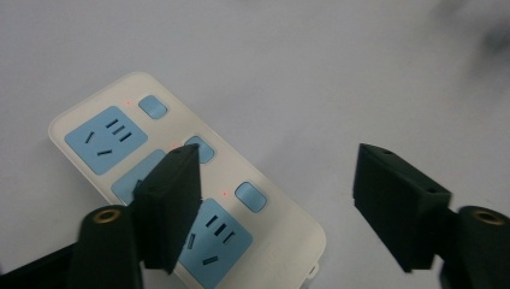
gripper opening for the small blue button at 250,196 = 12 mm
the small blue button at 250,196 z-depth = 155 mm
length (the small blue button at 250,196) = 19 mm
